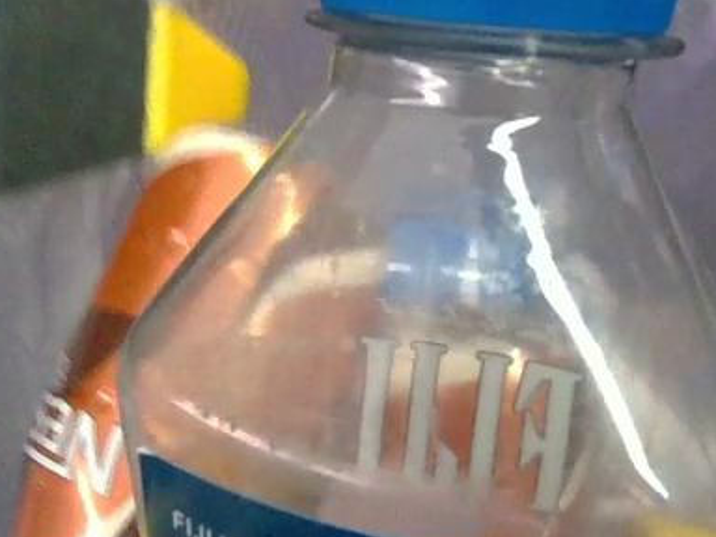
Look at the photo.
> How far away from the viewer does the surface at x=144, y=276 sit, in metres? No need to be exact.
0.14
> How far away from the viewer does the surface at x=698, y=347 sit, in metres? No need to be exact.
0.06
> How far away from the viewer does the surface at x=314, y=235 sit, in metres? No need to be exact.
0.07
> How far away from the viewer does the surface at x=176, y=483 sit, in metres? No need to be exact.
0.06
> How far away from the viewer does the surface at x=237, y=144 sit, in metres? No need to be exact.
0.15
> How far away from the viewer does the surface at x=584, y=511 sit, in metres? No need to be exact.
0.05
